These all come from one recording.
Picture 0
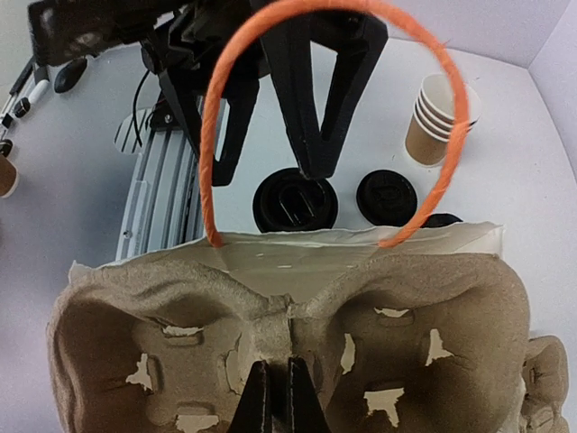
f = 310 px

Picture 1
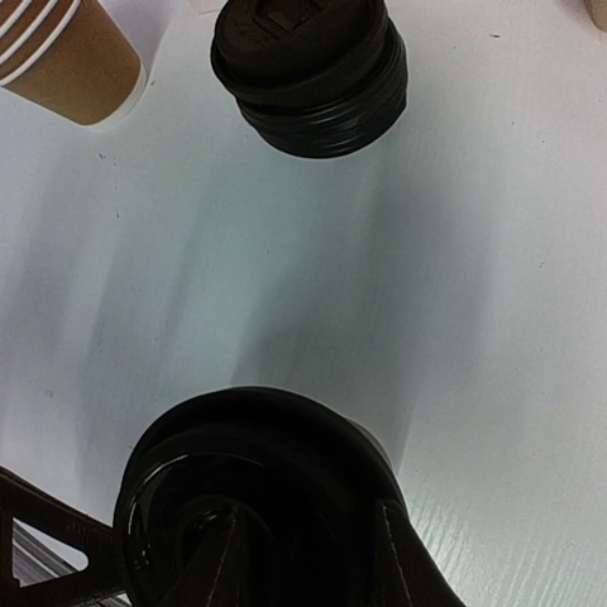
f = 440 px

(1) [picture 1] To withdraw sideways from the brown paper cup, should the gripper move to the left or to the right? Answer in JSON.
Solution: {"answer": "right"}
